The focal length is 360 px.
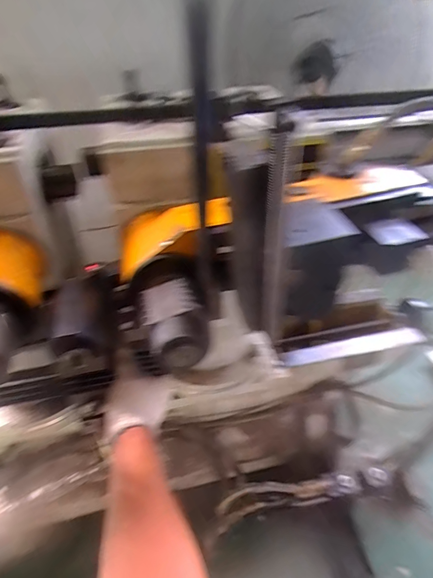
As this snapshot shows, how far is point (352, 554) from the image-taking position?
1154 mm

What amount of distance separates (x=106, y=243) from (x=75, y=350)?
541 mm

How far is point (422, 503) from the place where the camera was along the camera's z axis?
1.261 meters

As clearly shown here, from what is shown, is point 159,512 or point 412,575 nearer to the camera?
point 159,512

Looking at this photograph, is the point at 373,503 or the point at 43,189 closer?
the point at 43,189

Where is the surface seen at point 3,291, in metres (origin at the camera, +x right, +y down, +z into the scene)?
(-0.294, 0.003, 0.494)

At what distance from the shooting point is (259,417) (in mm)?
1224

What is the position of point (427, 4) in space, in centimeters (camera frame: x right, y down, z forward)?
(81.0, -109.2, 137.6)

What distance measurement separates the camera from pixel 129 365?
20.83 inches

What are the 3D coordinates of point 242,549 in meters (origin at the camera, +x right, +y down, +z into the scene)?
(0.088, 0.895, 1.230)

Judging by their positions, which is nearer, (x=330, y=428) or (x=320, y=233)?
(x=320, y=233)

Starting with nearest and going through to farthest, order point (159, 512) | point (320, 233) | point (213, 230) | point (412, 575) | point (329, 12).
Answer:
point (159, 512)
point (320, 233)
point (213, 230)
point (412, 575)
point (329, 12)

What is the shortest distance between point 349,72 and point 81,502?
186.7cm

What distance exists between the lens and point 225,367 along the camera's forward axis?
976 mm

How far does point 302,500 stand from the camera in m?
1.147

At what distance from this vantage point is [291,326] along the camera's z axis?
3.879 ft

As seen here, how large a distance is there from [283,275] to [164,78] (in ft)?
2.152

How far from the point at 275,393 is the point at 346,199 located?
83.7 cm

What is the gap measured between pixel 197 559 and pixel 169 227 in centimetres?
40.0

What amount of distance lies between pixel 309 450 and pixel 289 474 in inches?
5.02

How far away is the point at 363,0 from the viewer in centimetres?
143.6

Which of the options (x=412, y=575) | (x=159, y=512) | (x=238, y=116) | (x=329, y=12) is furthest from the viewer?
(x=329, y=12)

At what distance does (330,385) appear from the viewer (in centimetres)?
121.6
